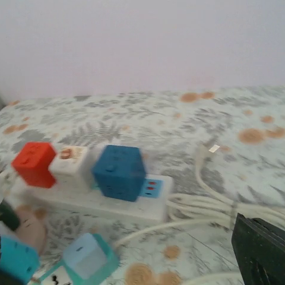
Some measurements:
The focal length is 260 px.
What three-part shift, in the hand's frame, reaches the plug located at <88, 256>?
left: 3.9 centimetres, down: 17.7 centimetres and forward: 14.2 centimetres
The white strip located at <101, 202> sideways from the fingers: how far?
left: 3.3 centimetres
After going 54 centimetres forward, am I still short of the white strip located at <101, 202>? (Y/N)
N
